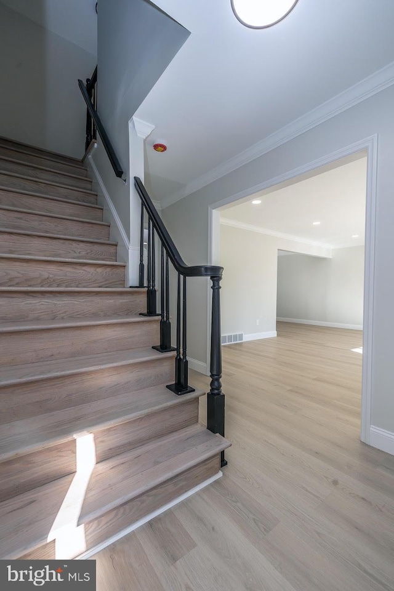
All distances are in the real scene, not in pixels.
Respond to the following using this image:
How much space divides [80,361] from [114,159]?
1.79 metres

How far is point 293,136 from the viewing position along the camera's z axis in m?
2.12

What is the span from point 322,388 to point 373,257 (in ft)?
5.35

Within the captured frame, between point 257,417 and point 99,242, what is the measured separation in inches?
79.1

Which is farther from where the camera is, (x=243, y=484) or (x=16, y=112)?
(x=16, y=112)

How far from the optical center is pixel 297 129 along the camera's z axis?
6.79 ft

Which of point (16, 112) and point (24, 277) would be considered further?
point (16, 112)

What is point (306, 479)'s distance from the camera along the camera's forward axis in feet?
4.48

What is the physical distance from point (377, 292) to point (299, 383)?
5.15 feet

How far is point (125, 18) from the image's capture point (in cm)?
210

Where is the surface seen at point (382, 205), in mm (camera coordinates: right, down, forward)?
(1218, -592, 1626)

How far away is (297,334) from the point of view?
6.24 m

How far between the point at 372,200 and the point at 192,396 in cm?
173

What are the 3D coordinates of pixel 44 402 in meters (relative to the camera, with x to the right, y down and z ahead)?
(-0.75, 0.53, 1.22)

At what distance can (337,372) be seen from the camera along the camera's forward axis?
3268 millimetres

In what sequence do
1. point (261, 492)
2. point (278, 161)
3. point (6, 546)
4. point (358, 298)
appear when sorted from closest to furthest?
point (6, 546), point (261, 492), point (278, 161), point (358, 298)

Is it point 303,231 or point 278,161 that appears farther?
point 303,231

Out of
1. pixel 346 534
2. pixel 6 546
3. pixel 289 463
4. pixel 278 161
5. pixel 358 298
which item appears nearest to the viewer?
pixel 6 546

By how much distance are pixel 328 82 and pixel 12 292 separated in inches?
96.7

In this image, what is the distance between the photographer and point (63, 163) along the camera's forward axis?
114 inches

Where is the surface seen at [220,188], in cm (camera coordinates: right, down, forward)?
(27, -125, 290)

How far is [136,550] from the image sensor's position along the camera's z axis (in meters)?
0.97

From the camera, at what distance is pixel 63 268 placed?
183 cm
